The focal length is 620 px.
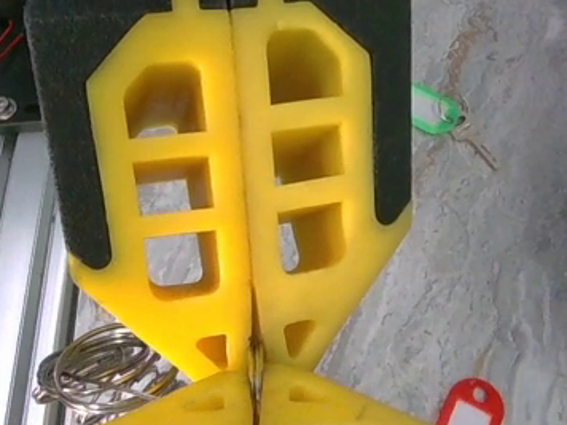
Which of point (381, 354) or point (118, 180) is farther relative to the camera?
point (381, 354)

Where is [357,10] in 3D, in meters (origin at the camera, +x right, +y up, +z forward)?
(0.010, 0.028, 0.086)

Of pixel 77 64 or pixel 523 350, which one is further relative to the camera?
pixel 523 350

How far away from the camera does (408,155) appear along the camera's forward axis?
0.094 metres

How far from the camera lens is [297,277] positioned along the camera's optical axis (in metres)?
0.094

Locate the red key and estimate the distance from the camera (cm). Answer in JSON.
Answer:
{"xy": [467, 409], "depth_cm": 26.6}

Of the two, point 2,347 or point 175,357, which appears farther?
point 2,347

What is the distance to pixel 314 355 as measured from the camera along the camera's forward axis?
9.9 centimetres

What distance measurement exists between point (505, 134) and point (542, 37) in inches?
2.58

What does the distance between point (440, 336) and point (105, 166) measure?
224 mm

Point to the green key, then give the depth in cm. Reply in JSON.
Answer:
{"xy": [434, 109], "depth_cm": 31.9}

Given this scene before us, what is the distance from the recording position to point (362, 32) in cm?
8.7

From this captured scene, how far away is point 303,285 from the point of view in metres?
0.095

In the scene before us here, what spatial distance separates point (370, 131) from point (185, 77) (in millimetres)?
28

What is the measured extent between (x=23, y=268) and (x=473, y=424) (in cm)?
22.1

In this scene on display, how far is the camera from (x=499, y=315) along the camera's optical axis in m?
0.280

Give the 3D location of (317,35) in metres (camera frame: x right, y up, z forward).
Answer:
(0.005, 0.025, 0.086)

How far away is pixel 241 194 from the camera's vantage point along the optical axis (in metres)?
0.089

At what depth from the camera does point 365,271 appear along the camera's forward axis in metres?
0.097
